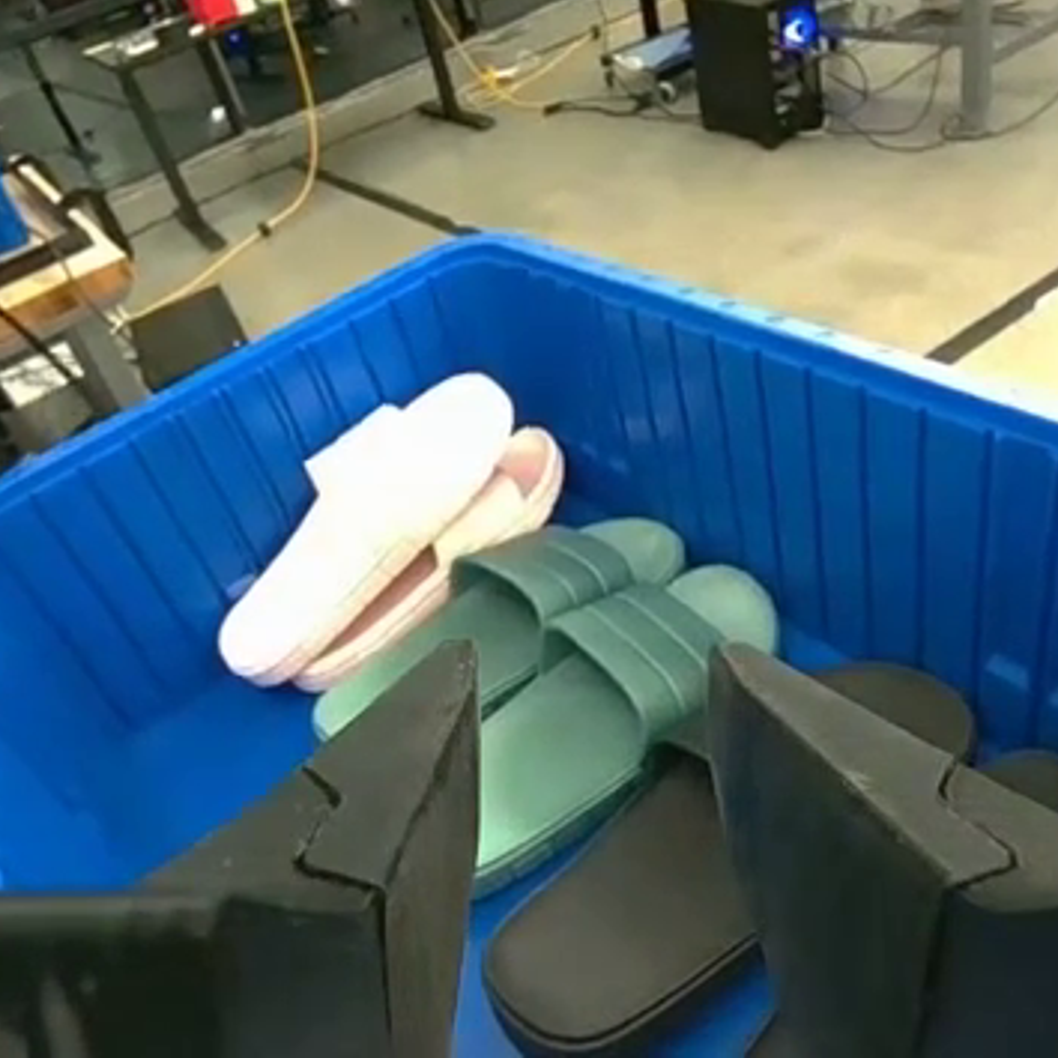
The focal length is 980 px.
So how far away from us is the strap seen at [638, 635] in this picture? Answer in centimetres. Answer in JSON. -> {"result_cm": 50.6}
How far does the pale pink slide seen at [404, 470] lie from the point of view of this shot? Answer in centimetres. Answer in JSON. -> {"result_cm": 59.4}
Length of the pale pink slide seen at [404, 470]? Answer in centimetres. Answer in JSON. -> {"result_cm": 24.2}
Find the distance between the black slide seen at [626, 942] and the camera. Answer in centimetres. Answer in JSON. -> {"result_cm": 40.9}
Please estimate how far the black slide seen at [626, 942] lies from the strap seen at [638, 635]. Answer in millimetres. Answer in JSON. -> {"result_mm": 154}
